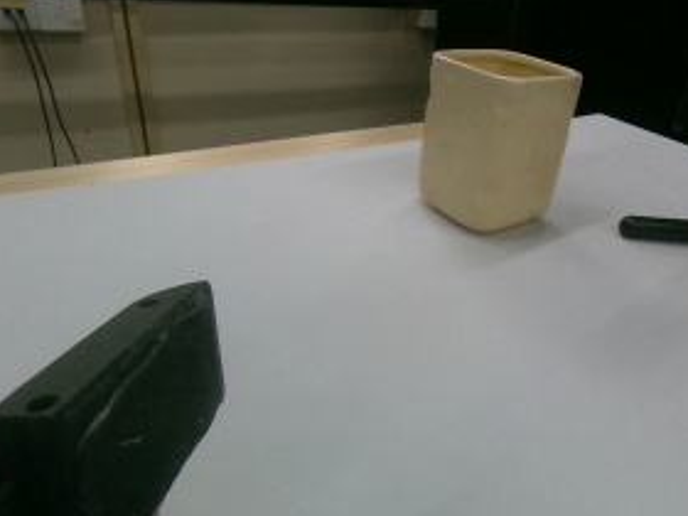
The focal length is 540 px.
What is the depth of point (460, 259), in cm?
34.4
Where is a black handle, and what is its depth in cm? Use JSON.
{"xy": [640, 227], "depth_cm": 39.1}
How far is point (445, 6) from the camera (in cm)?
142.7
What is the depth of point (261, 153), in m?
0.515
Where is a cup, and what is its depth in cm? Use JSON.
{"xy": [502, 94], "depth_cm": 32.0}
